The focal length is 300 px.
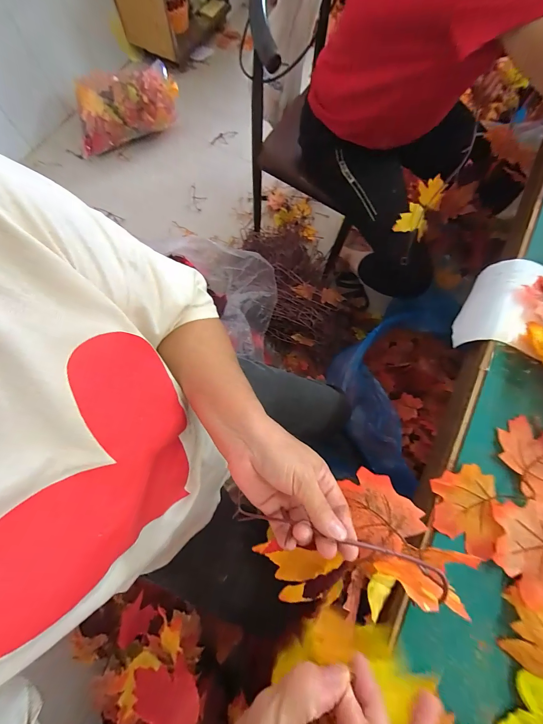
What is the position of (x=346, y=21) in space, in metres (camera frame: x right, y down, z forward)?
(0.135, -0.615, 0.534)

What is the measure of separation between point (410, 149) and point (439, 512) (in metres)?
0.958

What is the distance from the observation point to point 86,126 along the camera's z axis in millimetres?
1354

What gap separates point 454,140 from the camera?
80.0 centimetres

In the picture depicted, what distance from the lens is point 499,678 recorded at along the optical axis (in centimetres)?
29.4

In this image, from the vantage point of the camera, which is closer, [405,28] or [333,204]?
[405,28]

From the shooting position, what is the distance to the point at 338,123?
2.158ft

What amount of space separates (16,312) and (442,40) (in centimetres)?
64.1

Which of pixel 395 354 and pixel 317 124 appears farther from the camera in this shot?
pixel 395 354

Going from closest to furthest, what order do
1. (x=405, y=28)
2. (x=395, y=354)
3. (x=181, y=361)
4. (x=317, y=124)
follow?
(x=181, y=361)
(x=405, y=28)
(x=317, y=124)
(x=395, y=354)

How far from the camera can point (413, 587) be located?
9.38 inches

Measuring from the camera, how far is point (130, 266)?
10.14 inches

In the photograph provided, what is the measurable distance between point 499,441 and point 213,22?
2.495 m

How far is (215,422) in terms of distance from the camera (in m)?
0.286

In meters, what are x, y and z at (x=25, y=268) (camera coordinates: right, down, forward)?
(-0.145, -0.055, 0.175)

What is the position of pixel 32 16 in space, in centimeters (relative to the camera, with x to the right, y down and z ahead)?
(-104.9, -151.2, 128.4)

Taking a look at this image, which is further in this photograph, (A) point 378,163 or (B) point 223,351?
(A) point 378,163

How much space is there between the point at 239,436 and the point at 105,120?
168.7 cm

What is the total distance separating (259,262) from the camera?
89.7 centimetres

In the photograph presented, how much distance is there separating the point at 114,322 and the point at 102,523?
0.154 metres

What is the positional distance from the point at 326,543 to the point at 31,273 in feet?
0.921

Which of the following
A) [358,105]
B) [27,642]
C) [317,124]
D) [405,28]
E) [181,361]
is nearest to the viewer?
[27,642]

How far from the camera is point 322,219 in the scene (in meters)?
1.354
